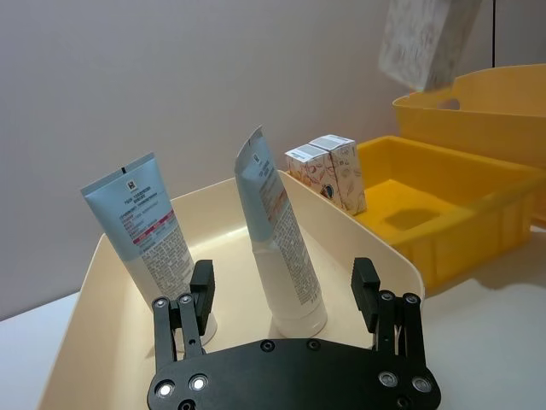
Can you tell how far the tray at <479, 231> is from the camera in mm?
291 mm

What distance separates the point at <17, 366> from the point at <36, 25> in mm?
372 mm

How far from the point at <315, 260> is the point at <455, 134> in mm?
220 mm

Out of the point at <455, 134> and the point at <490, 66>, which one is the farther away?
the point at <490, 66>

Tell me the distance from the viewpoint to the point at <330, 295>. (in mm)
329 mm

If I'm looking through this camera, how far away is the point at <247, 309> in mm?
346 mm

In this picture, how far from the camera is the point at <315, 260> in mm?
384 mm

